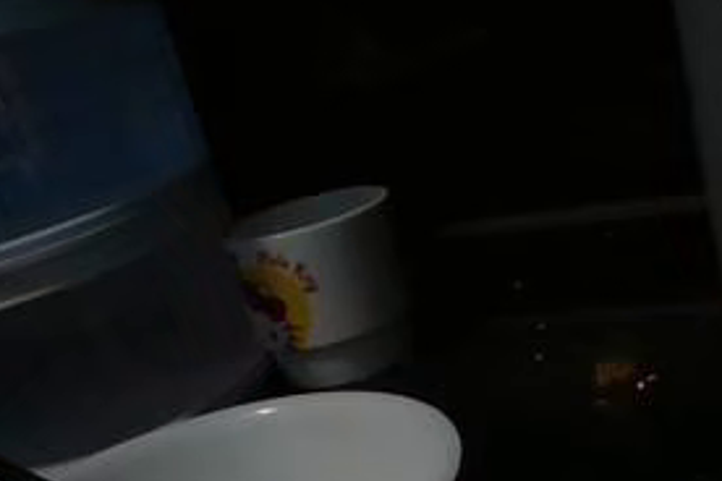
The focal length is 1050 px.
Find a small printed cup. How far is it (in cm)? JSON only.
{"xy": [315, 254], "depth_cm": 48.4}
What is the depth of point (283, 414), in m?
0.36
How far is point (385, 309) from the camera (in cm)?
50.6
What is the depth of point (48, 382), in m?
0.48
